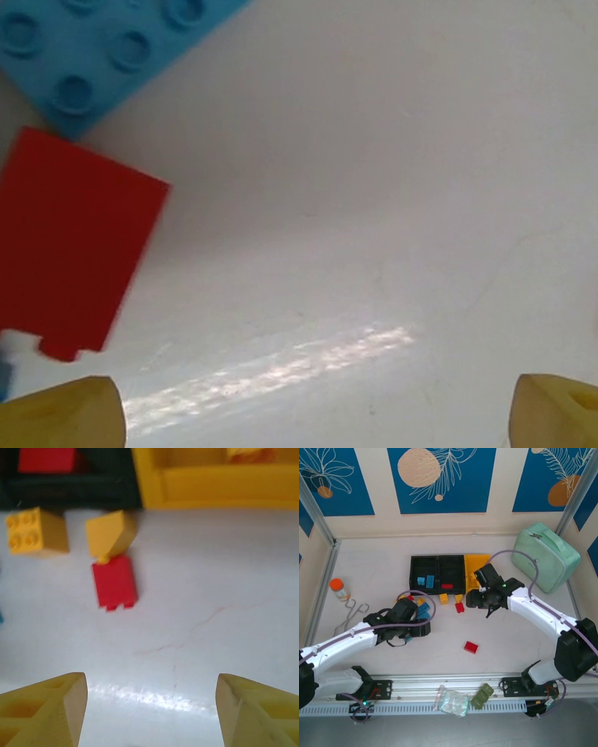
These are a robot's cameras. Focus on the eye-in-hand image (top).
Prompt: Is the red block at x=58, y=242 within a radius of 100 mm around the gripper fingertips? (Y/N)
Response: Y

